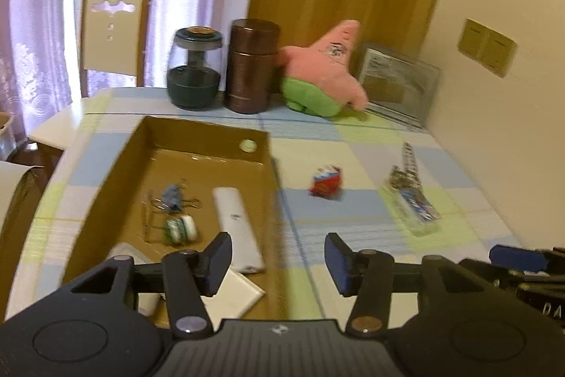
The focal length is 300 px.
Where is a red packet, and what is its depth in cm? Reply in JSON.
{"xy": [326, 183], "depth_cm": 46.0}
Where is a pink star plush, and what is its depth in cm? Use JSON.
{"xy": [328, 67], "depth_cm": 61.8}
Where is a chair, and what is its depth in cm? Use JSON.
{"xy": [114, 31], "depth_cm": 103.4}
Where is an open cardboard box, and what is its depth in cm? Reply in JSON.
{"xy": [192, 136], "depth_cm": 48.4}
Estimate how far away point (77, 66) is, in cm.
122.2
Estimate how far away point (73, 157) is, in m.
0.431
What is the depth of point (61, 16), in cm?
105.8
